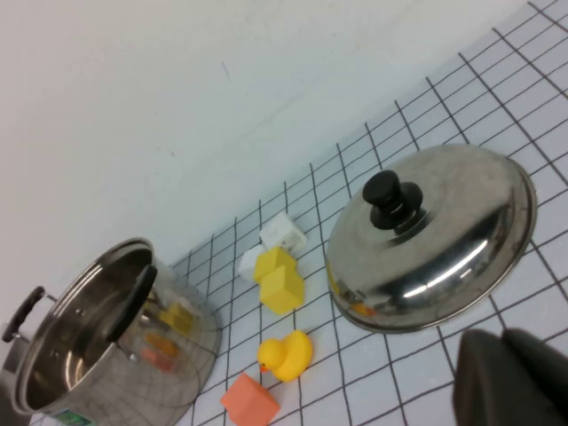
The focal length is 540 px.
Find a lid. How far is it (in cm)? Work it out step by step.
Pixel: (435, 240)
Opposite edges: (332, 295), (529, 175)
Apparent size = √((529 - 332)² + (295 - 175)²) = 231 px
True size ≈ 21.5 cm
Distance from the camera = focal length × true size / apparent size = 540 × 21.5 / 231 = 50.3 cm
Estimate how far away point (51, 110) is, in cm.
72.1
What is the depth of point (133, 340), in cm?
55.1
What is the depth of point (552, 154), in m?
0.495
